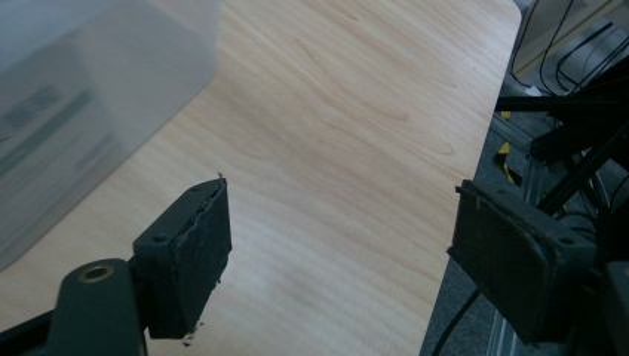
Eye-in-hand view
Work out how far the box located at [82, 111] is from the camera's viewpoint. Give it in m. 0.118 m
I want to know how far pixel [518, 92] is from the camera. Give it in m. 1.307 m
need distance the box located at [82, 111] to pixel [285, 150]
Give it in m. 0.104 m
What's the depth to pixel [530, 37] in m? 1.228 m
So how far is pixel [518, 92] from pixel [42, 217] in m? 1.551 m
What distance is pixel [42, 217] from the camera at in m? 0.134 m
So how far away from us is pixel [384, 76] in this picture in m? 0.246 m
